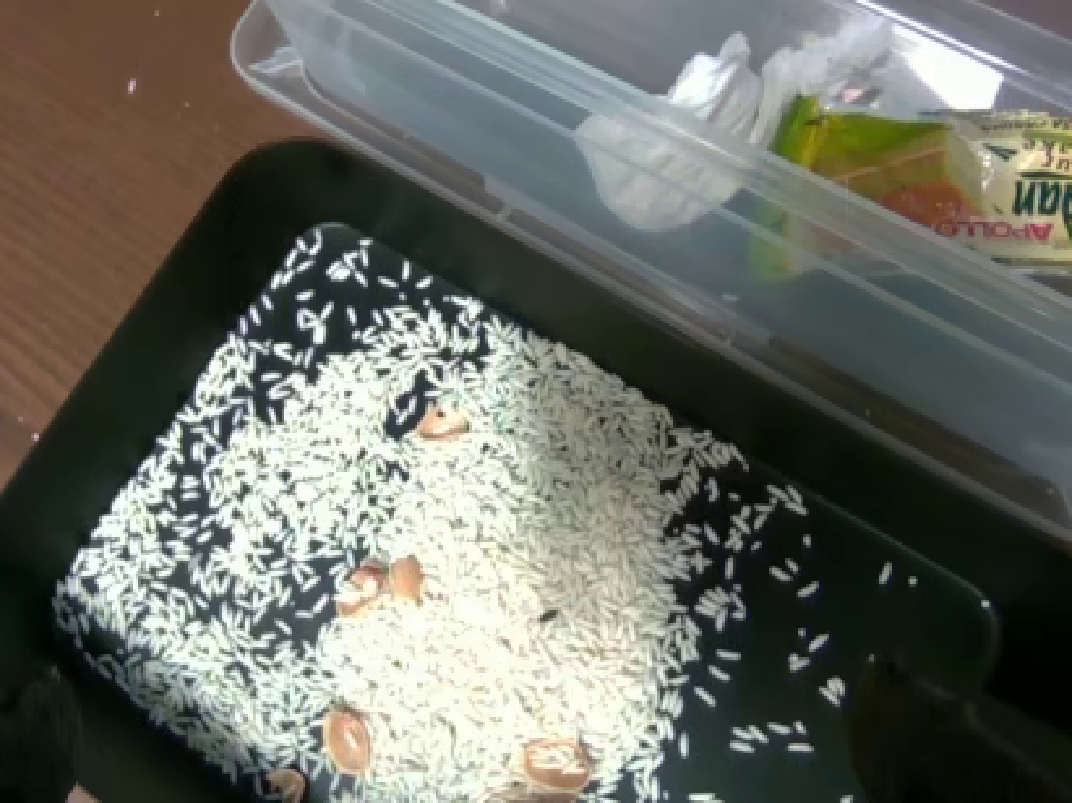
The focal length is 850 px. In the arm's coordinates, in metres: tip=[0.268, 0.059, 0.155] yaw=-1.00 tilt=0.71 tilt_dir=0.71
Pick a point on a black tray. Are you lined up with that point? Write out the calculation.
Black tray: at (301, 183)
Where the gripper would land if it went straight down: (511, 651)
Error right in the picture ≈ -0.066 m
Error up in the picture ≈ 0.145 m
Picture right, in the arm's axes = (cos(yaw), sin(yaw)) = (cos(-1.00), sin(-1.00)) = (0.540, -0.841)
Picture up, in the arm's axes = (-sin(yaw), cos(yaw)) = (0.841, 0.540)
Move = error right × picture right + error up × picture up = -0.066 × (0.540, -0.841) + 0.145 × (0.841, 0.540) = (0.086, 0.134) m
Target = tip + move = (0.268, 0.059) + (0.086, 0.134) = (0.354, 0.193) m
Distance to move = √(0.086² + 0.134²) = 0.159 m
Lined up (within 0.02 m)? 0.159 ≥ 0.02, so no
